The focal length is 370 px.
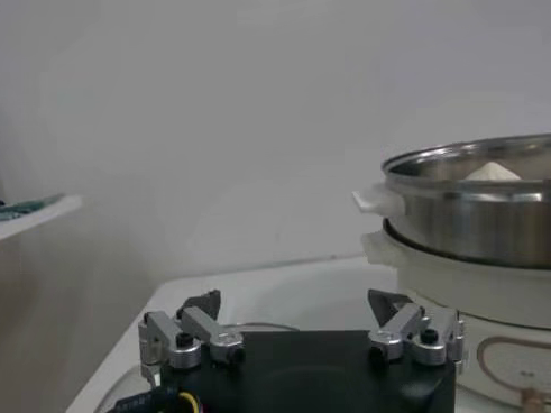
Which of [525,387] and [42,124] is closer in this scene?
[525,387]

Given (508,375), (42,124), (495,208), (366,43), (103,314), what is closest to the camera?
(495,208)

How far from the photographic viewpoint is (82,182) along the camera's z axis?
0.742 m

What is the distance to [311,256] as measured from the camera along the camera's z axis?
756 millimetres

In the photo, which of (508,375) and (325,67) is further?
(325,67)

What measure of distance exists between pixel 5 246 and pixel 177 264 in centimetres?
37.5

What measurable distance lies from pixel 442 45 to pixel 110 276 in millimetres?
791

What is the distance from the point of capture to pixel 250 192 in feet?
2.404

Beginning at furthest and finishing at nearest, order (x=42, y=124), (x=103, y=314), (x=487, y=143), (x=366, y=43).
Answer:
(x=103, y=314)
(x=42, y=124)
(x=366, y=43)
(x=487, y=143)

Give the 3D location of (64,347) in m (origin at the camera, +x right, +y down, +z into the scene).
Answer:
(-0.481, 0.321, 0.829)

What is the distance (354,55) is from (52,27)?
55.6 centimetres

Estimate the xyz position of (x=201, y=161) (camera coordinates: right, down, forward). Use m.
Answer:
(-0.144, -0.088, 0.723)

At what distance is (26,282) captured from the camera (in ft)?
2.613

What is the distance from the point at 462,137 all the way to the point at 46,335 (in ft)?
3.191

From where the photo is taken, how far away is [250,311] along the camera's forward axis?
58.9 centimetres

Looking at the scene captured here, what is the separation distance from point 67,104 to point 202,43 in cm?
28.8

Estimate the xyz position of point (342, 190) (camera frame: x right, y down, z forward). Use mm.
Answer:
(131, -31, 724)

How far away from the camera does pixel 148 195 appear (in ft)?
2.438

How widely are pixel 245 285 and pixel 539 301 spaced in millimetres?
479

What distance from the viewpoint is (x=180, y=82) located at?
692 millimetres

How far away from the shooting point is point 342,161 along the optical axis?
0.711 meters

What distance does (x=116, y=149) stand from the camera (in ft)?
2.378

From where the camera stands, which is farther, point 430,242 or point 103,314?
point 103,314
